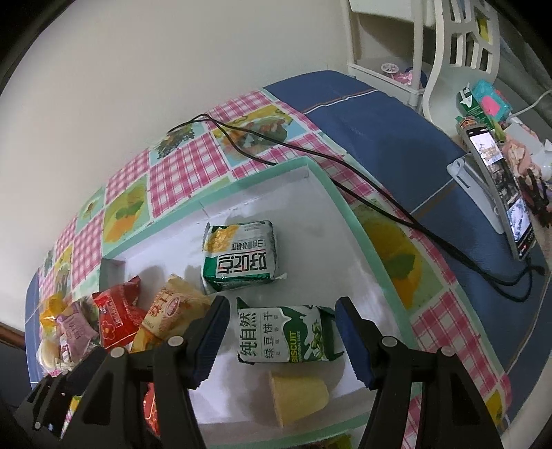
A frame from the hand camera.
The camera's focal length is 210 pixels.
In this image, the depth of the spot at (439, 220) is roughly 17.4 centimetres.
